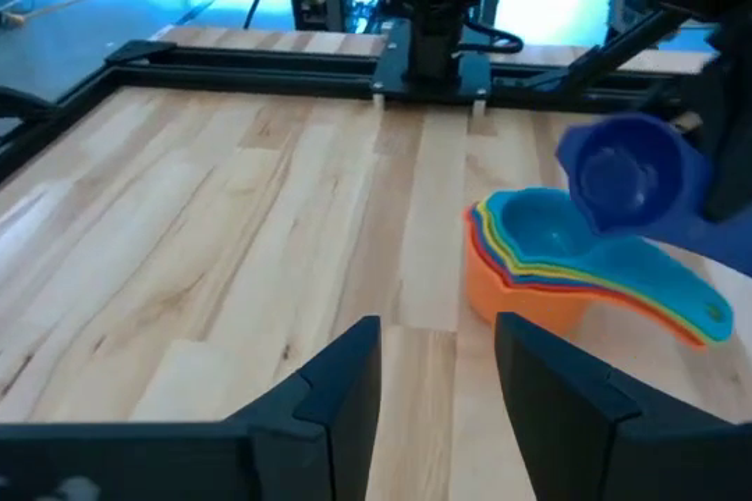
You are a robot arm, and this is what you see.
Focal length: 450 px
Input: What vertical jog, in the tool frame, puts the fingertips in line with the dark blue measuring cup located at (625, 174) (millimeters)? A rough figure will do. Don't use digits.
Output: Up by nineteen millimetres
Input: Compute the lateral displacement of the dark blue measuring cup located at (625, 174) from the center of the fingertips. Report lengths in millimeters. A rough figure will do. Don't use digits.
Output: Right by ninety-eight millimetres
Input: How far is it, along the gripper's heading, from the fingertips to the dark blue measuring cup located at (625, 174) (millimeters)? A rough figure will do. Don't use digits.
Output: One hundred sixteen millimetres
